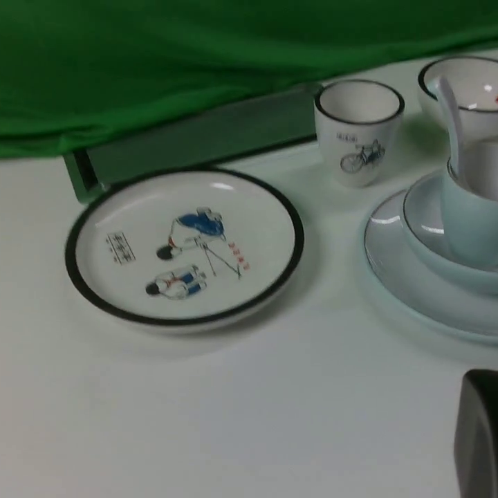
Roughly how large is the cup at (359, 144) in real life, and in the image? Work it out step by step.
Physical size ≈ 9.5 cm
Edge pixels: (359, 79), (359, 187)
Apparent size = 187 − 79 = 108 px
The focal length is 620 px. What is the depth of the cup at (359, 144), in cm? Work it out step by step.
Depth = focal length × physical size ÷ apparent size = 620 × 9.5 ÷ 108 = 54.5 cm
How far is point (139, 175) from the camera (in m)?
0.590
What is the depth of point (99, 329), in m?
0.458
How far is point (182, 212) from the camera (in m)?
0.541
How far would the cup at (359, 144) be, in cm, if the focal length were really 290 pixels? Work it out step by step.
Depth = focal length × physical size ÷ apparent size = 290 × 9.5 ÷ 108 = 25.5 cm
